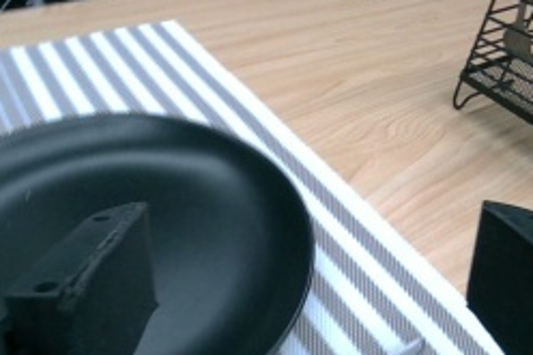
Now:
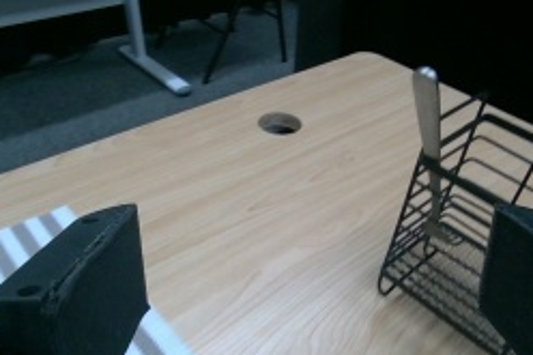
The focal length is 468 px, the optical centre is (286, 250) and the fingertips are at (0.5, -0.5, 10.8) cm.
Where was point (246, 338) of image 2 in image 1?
[330, 119]
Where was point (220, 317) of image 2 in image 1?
[308, 103]
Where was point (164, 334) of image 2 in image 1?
[258, 109]
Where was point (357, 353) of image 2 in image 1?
[430, 142]
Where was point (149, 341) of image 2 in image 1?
[243, 110]
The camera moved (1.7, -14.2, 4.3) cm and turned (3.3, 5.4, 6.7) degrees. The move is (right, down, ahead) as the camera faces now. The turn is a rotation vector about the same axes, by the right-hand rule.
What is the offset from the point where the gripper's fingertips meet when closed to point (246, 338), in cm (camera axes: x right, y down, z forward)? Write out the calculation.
Match in image 1: (330, 119)
Lens distortion: small
Corrected for the turn = (330, 119) rotated by (-3.3, -5.4, -6.7) degrees = (272, 146)
Shift in y = 146 - 338 = -192 px
Pixels from centre = 146 - 250 = -104 px
Depth = (focal length · move down - pixels from centre · move ahead) / shift = (468 · (-14.2) - (-104) · 4.3) / (-192) = (-6645.6 - (-447.2)) / (-192) = -6198.4 / (-192) = 32.3 cm
Right of the camera = (x - centre x) · depth / focal length = (246 - 286) · 32.3 / 468 = -2.8 cm
Down from the camera = (y - centre y) · depth / focal length = (338 - 250) · 32.3 / 468 = 6.1 cm
From the fingertips = (right, down, depth) - fingertips = (-2.8, 6.1, 32.3) - (0.5, -0.5, 10.8) = (-3.3, 6.6, 21.5) cm
Would the fingertips close on that exact spot? no
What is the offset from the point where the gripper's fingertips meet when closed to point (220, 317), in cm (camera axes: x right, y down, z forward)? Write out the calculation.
Match in image 1: (308, 103)
Lens distortion: small
Corrected for the turn = (308, 103) rotated by (-3.3, -5.4, -6.7) degrees = (248, 133)
Shift in y = 133 - 317 = -184 px
Pixels from centre = 133 - 250 = -117 px
Depth = (focal length · move down - pixels from centre · move ahead) / shift = (468 · (-14.2) - (-117) · 4.3) / (-184) = (-6645.6 - (-503.1)) / (-184) = -6142.5 / (-184) = 33.4 cm
Right of the camera = (x - centre x) · depth / focal length = (220 - 286) · 33.4 / 468 = -4.7 cm
Down from the camera = (y - centre y) · depth / focal length = (317 - 250) · 33.4 / 468 = 4.8 cm
From the fingertips = (right, down, depth) - fingertips = (-4.7, 4.8, 33.4) - (0.5, -0.5, 10.8) = (-5.2, 5.3, 22.6) cm
Would the fingertips close on that exact spot? no
